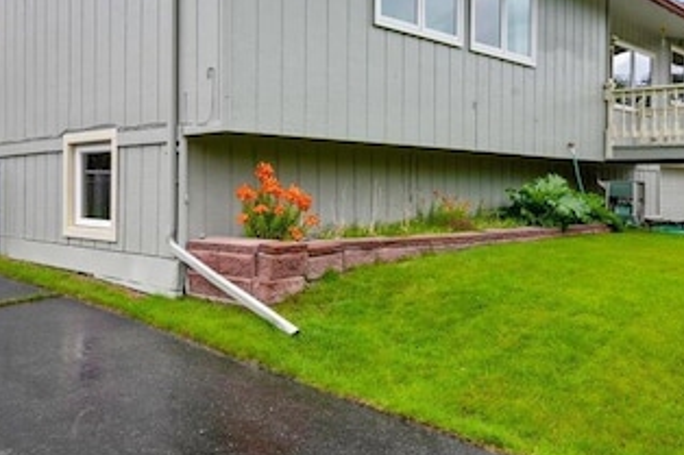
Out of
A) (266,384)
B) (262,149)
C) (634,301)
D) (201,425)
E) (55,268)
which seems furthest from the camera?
(55,268)

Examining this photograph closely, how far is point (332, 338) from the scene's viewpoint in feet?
17.9

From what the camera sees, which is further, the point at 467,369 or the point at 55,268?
the point at 55,268

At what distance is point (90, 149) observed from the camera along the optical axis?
826 centimetres

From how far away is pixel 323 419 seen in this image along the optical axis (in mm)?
4191

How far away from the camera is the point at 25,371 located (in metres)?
4.83

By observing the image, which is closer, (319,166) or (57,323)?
(57,323)

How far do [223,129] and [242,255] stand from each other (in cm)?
123

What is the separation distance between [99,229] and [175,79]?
2.31 m

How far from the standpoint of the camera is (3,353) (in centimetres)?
521

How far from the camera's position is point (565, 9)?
11943 mm

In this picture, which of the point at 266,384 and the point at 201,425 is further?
the point at 266,384

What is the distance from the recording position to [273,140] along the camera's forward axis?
746cm

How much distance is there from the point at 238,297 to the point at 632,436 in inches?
134

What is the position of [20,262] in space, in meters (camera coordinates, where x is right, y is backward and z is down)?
(-4.55, -9.28, 0.49)

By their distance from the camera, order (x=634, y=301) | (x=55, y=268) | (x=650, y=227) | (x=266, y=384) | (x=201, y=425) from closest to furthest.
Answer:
(x=201, y=425) < (x=266, y=384) < (x=634, y=301) < (x=55, y=268) < (x=650, y=227)

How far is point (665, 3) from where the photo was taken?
13.5m

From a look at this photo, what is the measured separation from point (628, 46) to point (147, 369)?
13.6 m

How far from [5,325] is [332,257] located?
3.13 meters

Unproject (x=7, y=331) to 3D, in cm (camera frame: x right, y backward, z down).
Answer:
(-295, -583, 92)

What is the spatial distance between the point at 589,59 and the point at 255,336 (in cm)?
971

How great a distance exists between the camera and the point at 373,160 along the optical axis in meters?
8.82

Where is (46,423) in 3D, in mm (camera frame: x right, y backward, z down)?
(-1717, -3901, 1127)
